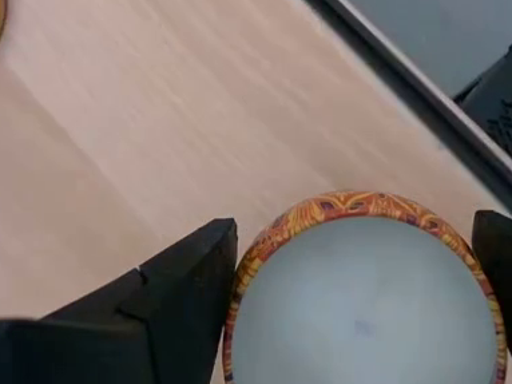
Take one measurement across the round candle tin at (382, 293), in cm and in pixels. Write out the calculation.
Real size ≈ 5.5 cm
Edge pixels: (233, 293), (493, 293)
Apparent size = 493 − 233 = 260 px
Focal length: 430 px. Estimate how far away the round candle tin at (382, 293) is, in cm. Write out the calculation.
Depth = focal length × real size / apparent size = 430 × 5.5 / 260 = 9.1 cm
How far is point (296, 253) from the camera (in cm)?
9.2
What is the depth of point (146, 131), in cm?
14.5
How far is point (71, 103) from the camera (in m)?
0.15
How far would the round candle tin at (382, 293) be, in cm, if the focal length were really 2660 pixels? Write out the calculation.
Depth = focal length × real size / apparent size = 2660 × 5.5 / 260 = 56.3 cm
